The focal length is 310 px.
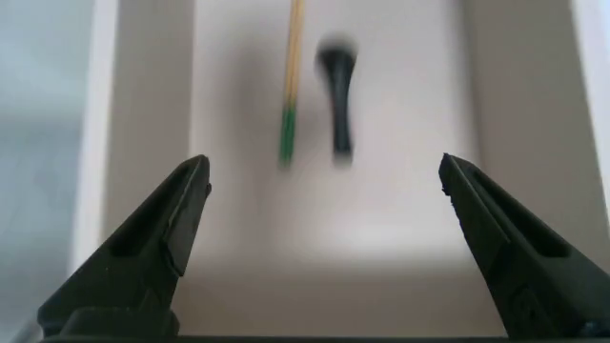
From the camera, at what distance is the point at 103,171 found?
8.67 inches

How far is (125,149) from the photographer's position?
244 millimetres

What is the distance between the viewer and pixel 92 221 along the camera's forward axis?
22.1 cm
